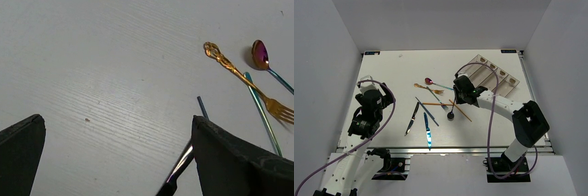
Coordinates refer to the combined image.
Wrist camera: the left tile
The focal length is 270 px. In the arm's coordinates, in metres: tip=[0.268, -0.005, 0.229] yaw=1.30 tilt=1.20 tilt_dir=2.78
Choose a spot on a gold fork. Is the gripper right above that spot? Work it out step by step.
Gold fork: pixel (274, 108)
Spot straight below the gripper: (85, 152)
Gap right in the picture: about 0.299 m
Gap up in the picture: about 0.076 m
Picture right, in the arm's axes = (cos(yaw), sin(yaw)) = (cos(1.30), sin(1.30)) = (0.267, 0.964)
Picture up, in the arm's axes = (-sin(yaw), cos(yaw)) = (-0.964, 0.267)
Move = gap right * picture right + gap up * picture up = 0.299 * (0.267, 0.964) + 0.076 * (-0.964, 0.267) = (0.007, 0.309) m
New position = tip + move = (0.268, -0.005) + (0.007, 0.309) = (0.275, 0.304) m
Distance to move = sqrt(0.007^2 + 0.309^2) = 0.309 m
Lined up (within 0.02 m)? 0.309 >= 0.02, so no
